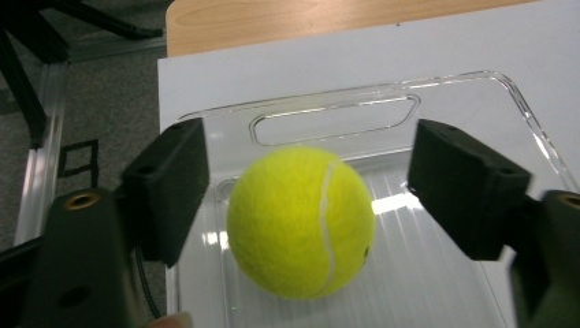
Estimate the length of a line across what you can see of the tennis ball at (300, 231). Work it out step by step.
Physical span ≈ 6.5 cm
Edges: (300, 146), (300, 298)
Span in pixels = 298 − 146 = 152 px
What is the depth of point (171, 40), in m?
0.278
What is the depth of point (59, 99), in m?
1.032
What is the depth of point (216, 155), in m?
0.195
